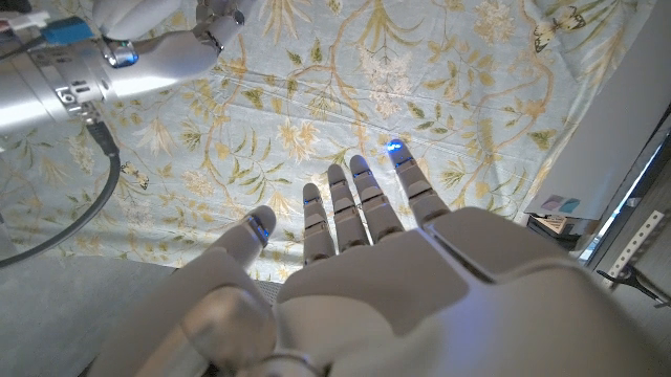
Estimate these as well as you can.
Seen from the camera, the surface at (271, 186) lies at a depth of 65 centimeters.
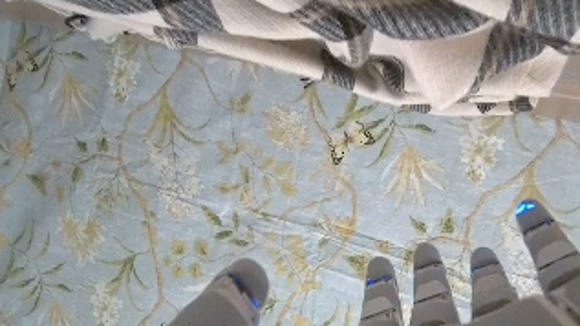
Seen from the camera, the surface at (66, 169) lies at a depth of 95 centimeters.
